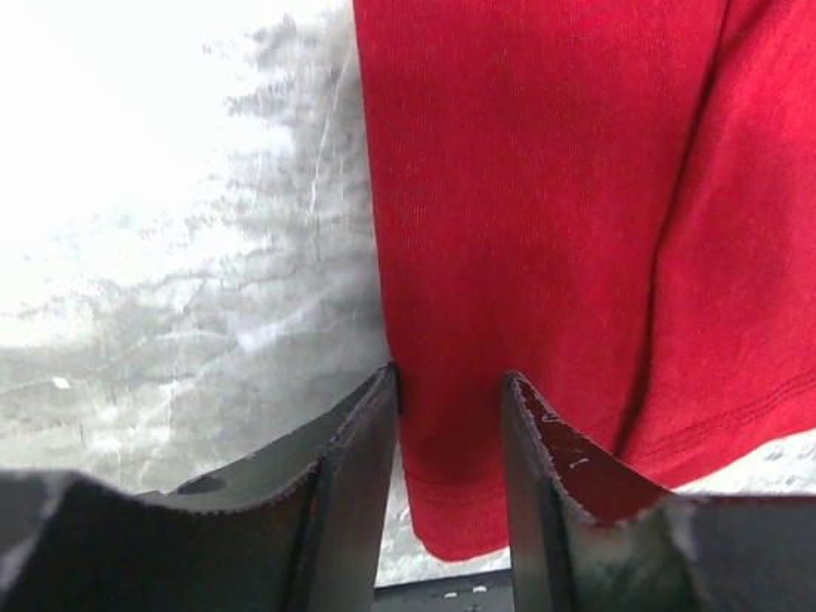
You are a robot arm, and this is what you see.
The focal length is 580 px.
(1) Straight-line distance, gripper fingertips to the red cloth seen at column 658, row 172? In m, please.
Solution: 0.078 m
